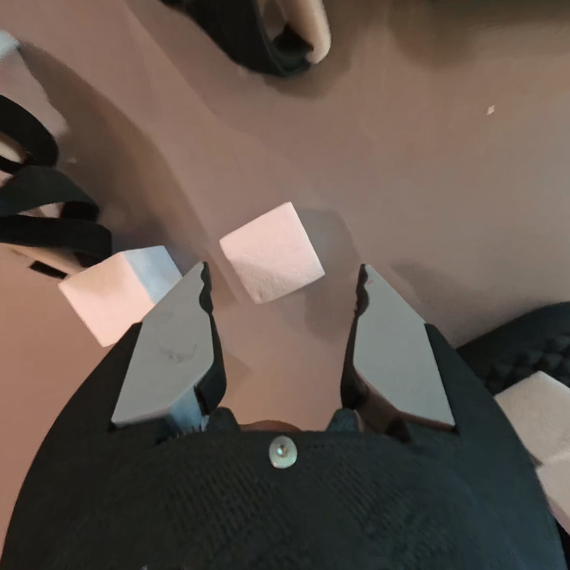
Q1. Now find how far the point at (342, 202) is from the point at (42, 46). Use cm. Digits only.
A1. 22.9

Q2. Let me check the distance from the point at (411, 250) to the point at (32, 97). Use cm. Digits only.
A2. 29.6

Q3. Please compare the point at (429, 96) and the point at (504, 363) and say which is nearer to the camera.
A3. point at (429, 96)

